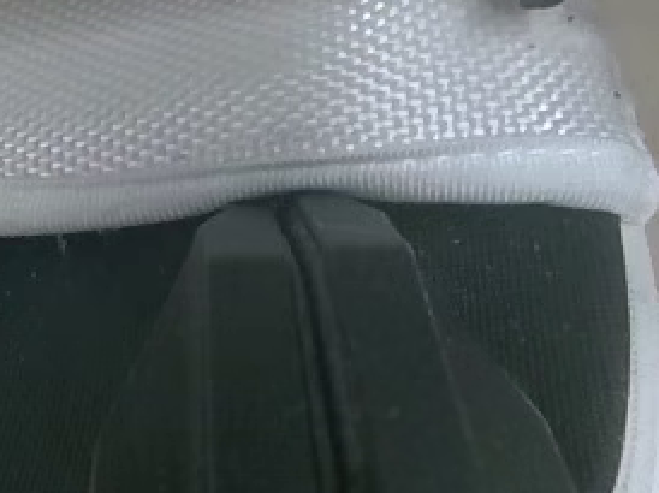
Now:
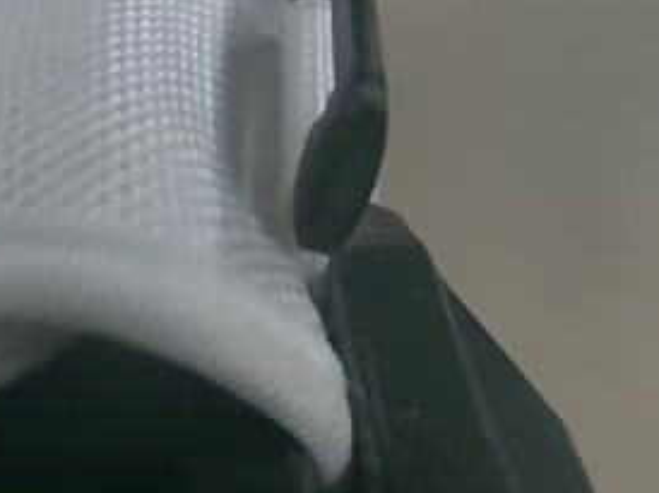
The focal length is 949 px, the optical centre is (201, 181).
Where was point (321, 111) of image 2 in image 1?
moved
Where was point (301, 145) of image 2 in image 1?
moved
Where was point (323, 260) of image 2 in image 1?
moved
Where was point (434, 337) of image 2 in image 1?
on the gripper
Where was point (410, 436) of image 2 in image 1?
on the gripper
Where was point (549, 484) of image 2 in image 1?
on the gripper
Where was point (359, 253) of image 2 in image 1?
on the gripper
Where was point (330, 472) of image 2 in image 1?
moved
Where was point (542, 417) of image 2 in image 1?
on the gripper
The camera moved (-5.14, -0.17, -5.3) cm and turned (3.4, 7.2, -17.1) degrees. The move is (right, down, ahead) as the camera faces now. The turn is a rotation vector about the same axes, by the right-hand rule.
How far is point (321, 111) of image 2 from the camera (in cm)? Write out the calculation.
In image 1: it moved, so can't triangulate
Estimated depth: about 6.5 cm
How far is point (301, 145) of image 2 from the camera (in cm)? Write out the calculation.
In image 1: it moved, so can't triangulate
Estimated depth: about 6.5 cm
